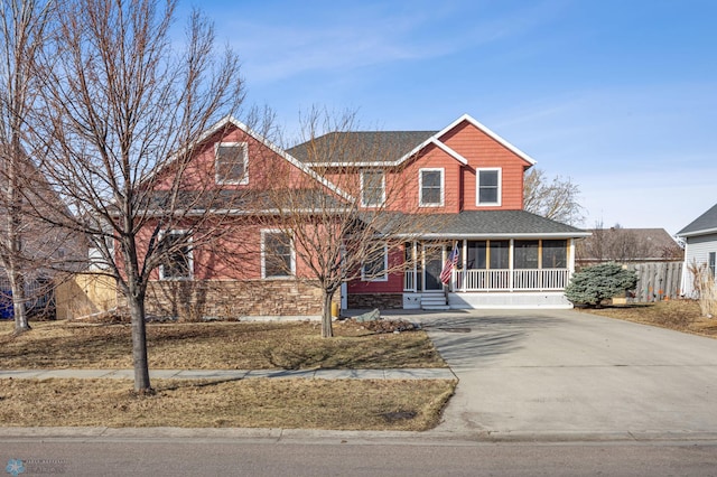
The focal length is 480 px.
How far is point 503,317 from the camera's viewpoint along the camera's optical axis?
1719cm

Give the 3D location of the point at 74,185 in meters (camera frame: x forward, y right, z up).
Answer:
(6.63, -3.92, 0.74)

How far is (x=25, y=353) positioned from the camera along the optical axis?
1090 centimetres

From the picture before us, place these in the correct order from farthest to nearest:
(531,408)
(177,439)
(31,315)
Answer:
(31,315) → (531,408) → (177,439)

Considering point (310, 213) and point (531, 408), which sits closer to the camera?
point (531, 408)

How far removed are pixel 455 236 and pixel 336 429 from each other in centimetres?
1443

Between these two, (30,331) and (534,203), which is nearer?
(30,331)

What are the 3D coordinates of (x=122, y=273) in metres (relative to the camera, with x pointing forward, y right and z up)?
(13.60, -6.68, -1.00)

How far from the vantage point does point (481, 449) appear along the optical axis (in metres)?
5.64

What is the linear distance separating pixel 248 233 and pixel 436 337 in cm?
568

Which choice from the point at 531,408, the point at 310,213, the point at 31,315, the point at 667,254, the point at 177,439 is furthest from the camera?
the point at 667,254

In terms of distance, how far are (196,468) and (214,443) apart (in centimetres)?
73

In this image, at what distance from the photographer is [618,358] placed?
10.4 m

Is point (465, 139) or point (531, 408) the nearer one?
point (531, 408)

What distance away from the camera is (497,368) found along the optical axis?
945 centimetres

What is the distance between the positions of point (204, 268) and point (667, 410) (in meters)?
13.6

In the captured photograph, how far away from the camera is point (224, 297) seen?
16328 mm

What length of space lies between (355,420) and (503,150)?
18132 millimetres

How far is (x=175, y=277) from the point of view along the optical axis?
16.3 meters

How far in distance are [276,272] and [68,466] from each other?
10.6 metres

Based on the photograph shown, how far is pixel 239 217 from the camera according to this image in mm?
8617

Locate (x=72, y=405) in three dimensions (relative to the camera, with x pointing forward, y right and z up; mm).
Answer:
(7145, -4260, -2493)

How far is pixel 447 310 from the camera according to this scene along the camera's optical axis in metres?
19.2
